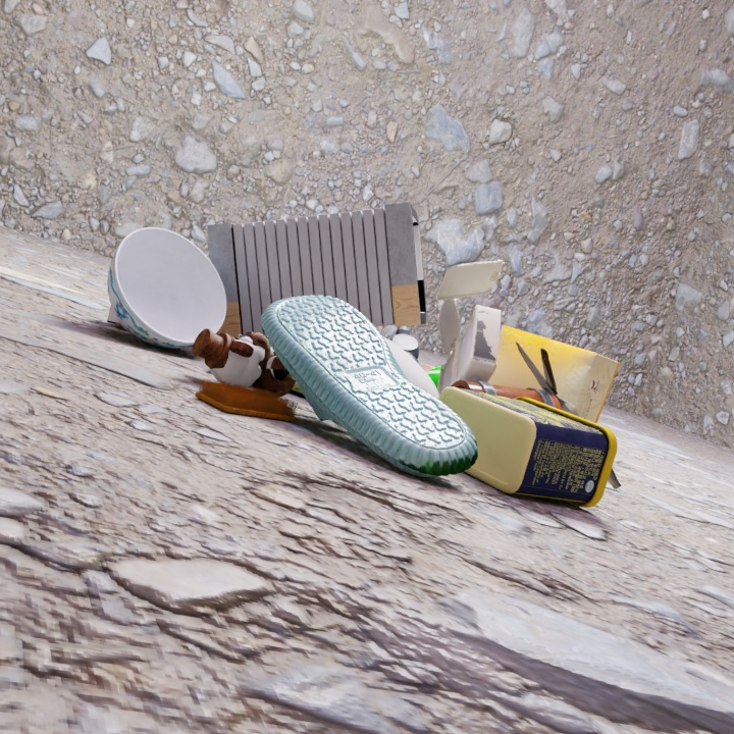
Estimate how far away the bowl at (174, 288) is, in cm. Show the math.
Edge pixels: (166, 229), (166, 348)
Physical size ≈ 13.4 cm
Size in the image = 348 - 229 = 119 px
Focal length ≈ 940 px
Distance from the camera = focal length * physical size / size in the image = 940 * 13.4 / 119 = 105.8 cm
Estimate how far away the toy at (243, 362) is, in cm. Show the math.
Edge pixels: (192, 351), (289, 372)
Physical size ≈ 9.5 cm
Size in the image = sqrt((289 - 192)^2 + (372 - 351)^2) = 99 px
Distance from the camera = focal length * physical size / size in the image = 940 * 9.5 / 99 = 90.2 cm
